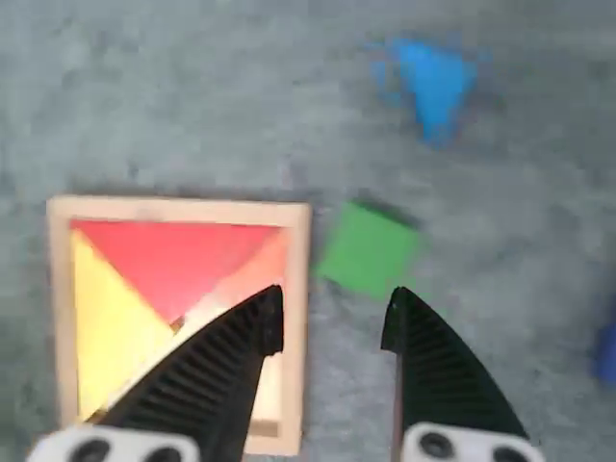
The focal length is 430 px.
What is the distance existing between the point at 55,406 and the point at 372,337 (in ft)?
0.560

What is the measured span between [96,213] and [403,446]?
0.583 ft

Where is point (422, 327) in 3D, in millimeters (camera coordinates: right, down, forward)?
(26, 24, 108)

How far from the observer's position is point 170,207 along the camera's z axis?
196 mm

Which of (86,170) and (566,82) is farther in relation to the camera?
(86,170)

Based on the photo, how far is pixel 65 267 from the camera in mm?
207

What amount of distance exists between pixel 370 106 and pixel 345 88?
0.043ft

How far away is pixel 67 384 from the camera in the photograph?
0.710ft

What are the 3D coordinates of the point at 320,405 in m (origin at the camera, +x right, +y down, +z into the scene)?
(0.002, 0.084, 0.210)

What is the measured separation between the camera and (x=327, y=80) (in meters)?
0.186

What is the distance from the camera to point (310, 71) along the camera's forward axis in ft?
0.609

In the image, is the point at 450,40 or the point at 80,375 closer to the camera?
the point at 450,40

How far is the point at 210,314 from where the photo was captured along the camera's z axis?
20.0 centimetres

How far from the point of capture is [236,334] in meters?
0.106

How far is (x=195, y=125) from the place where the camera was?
19.3cm

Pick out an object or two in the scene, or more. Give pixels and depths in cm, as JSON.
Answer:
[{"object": "small blue triangle", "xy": [433, 78], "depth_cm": 17.3}]

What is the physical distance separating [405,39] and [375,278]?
0.100 meters

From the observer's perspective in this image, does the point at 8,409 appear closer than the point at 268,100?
No
